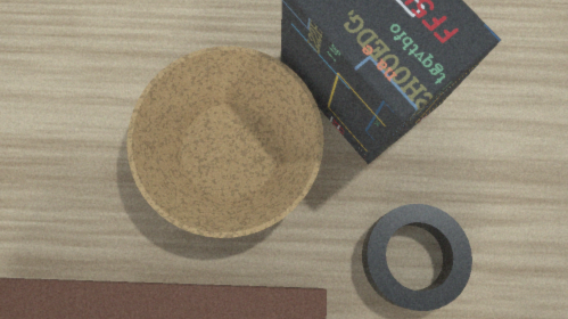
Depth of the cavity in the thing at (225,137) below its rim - 2.8 cm
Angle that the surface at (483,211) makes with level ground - 0 deg
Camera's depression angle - 79 deg
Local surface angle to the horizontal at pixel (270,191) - 55 deg
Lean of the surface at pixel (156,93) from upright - 33 deg
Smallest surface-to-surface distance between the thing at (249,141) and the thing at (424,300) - 3.7 cm
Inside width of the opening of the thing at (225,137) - 8.9 cm
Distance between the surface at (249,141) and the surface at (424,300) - 11.6 cm
